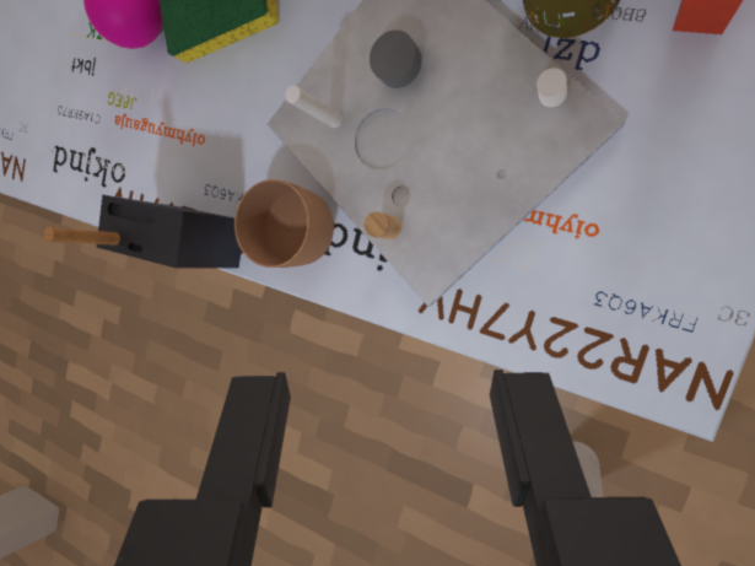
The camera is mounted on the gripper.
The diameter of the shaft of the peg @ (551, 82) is 18 millimeters.
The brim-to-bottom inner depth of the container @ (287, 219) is 40 millimeters.
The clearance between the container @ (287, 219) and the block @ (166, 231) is 24 millimeters.
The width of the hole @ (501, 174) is 7 millimeters.
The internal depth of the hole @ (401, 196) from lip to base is 3 millimeters.
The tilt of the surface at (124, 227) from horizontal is 1 deg.
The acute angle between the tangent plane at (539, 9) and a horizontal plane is 90 deg.
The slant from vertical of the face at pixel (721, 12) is 0 deg.
